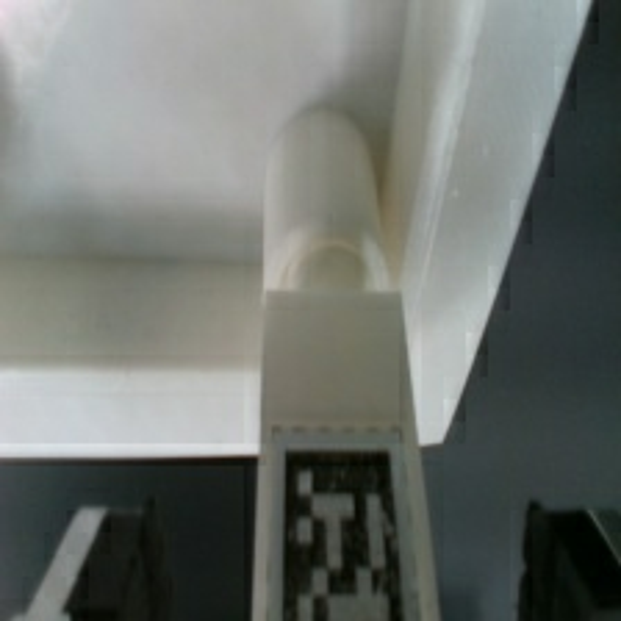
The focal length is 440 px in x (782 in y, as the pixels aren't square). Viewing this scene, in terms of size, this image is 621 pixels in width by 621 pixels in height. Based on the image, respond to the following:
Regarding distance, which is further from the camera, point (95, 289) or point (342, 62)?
point (95, 289)

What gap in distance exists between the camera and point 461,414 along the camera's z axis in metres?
0.196

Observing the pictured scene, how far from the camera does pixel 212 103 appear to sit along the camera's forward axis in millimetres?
119

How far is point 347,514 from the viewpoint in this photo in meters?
0.077

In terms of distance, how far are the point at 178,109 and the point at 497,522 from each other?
212mm

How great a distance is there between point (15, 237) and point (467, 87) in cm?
13.3

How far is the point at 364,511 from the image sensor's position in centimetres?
8.0

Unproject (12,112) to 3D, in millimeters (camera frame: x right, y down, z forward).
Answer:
(-81, -29, 117)

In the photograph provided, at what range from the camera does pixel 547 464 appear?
221mm

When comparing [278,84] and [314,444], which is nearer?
[314,444]

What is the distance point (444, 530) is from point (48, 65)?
0.729ft

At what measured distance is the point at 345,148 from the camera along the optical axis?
118 mm

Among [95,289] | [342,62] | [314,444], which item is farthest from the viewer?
[95,289]

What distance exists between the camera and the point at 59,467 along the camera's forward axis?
0.199 metres

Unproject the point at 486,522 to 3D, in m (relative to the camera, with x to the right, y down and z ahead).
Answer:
(0.095, 0.068, 0.245)

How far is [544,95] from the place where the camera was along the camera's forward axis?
0.091 meters

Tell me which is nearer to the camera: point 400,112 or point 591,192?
point 400,112

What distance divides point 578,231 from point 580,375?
2.16 inches

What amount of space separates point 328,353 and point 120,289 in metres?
0.078

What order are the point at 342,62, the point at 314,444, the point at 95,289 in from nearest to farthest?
the point at 314,444 → the point at 342,62 → the point at 95,289

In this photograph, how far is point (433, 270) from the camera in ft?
0.371

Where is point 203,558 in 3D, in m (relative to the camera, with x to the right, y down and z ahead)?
(-0.062, 0.079, 0.245)
